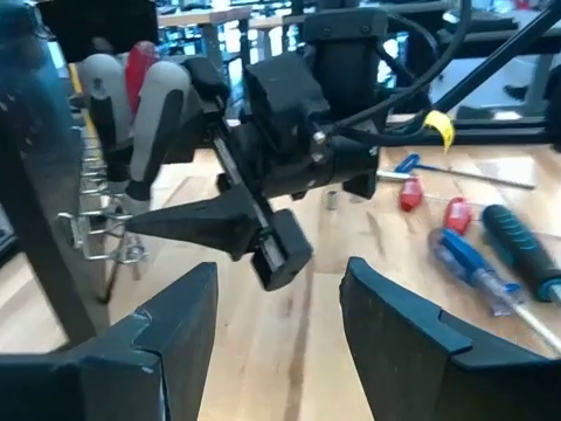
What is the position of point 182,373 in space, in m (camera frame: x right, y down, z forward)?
(-0.018, 0.029, 0.067)

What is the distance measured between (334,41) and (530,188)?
0.379 metres

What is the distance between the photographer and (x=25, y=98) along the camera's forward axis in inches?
8.24

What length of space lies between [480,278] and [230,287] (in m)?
0.224

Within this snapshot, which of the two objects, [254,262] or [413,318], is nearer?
[413,318]

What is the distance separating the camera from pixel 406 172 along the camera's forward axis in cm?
57.3

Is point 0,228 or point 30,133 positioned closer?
point 30,133

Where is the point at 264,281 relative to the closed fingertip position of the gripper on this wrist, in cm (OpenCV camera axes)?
(-1.2, 2.8, 14.5)

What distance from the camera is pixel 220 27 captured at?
6.600 ft

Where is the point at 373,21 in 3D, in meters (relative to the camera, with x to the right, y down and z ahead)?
(0.064, -0.131, 0.268)

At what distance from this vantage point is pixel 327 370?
0.286 meters

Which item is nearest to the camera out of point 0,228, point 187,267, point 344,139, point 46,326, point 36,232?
point 36,232

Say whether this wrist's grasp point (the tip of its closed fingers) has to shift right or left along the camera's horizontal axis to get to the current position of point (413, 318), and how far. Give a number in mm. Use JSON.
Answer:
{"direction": "right", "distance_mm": 24}

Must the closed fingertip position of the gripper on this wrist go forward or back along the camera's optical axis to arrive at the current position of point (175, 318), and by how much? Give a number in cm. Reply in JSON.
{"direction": "back", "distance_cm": 4.2}

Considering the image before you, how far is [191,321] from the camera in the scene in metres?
0.070

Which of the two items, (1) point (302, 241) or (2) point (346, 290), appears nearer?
(2) point (346, 290)

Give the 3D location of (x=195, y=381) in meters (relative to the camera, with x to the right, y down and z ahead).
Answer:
(-0.018, 0.036, 0.078)

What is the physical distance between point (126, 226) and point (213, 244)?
6.0 centimetres

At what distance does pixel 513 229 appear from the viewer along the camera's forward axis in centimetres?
37.7

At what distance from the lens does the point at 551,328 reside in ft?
1.031

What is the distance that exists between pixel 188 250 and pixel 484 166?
1.456ft

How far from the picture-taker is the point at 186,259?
0.416m

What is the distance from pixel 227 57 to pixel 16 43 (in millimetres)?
2214

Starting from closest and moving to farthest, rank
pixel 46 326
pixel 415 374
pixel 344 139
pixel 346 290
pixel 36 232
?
pixel 415 374
pixel 346 290
pixel 36 232
pixel 344 139
pixel 46 326

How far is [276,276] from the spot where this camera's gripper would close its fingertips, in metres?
0.127

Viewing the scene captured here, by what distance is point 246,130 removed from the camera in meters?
0.266

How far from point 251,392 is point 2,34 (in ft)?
0.906
